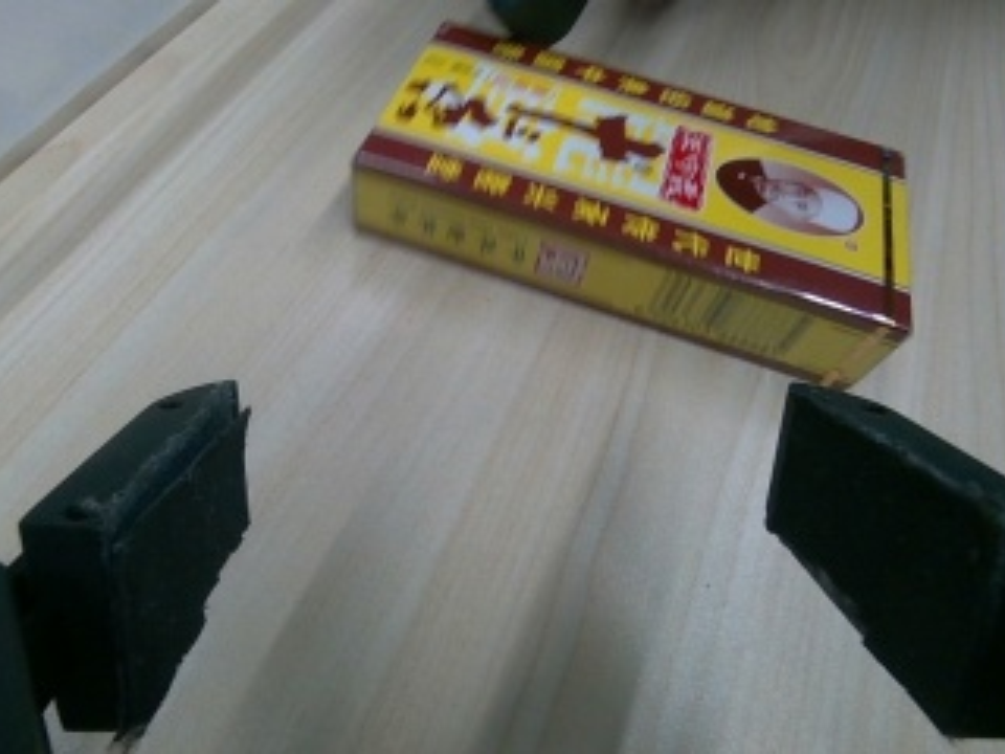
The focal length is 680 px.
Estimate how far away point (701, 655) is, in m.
0.12
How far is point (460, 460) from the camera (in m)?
0.14
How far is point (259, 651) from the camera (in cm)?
11.8
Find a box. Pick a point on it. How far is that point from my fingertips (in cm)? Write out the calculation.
Where the fingertips would meet: pixel (507, 422), depth ~ 11.4 cm
Box: pixel (676, 208), depth ~ 14.9 cm
Forward = object depth - fingertip depth = 14.9 - 11.4 = 3.5 cm
Right of the fingertips ~ 4.0 cm
Down from the fingertips ~ -4.4 cm
Distance = sqrt(forward**2 + right**2 + down**2) = sqrt(3.5**2 + 4.0**2 + (-4.4)**2) = 6.9 cm
